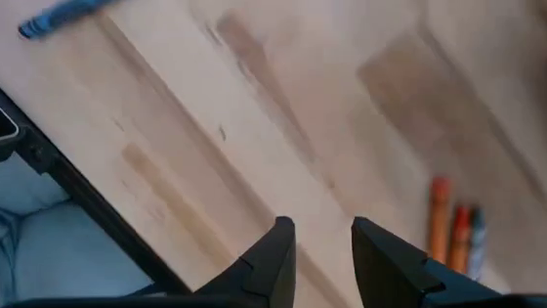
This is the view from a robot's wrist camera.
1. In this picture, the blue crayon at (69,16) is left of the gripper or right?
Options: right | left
left
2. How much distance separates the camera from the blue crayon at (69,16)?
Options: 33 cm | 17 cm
17 cm
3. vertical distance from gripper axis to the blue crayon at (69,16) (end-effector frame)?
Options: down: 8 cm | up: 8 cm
up: 8 cm
